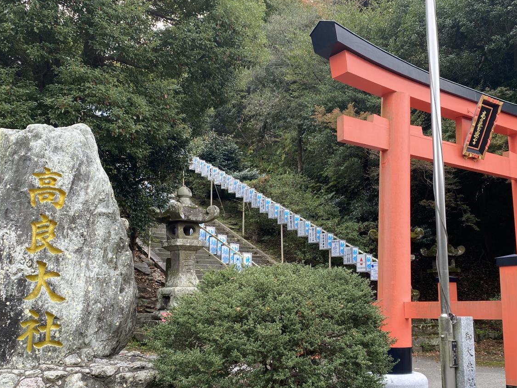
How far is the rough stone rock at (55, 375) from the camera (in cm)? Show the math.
Opposite edges: (43, 376), (68, 374)
Actual size ≈ 24.1 cm
Size in pixels = √((68 − 43)² + (376 − 374)²) = 25 px
Focal length ≈ 480 px
Depth = focal length × actual size / size in pixels = 480 × 24.1 / 25 = 462.7 cm
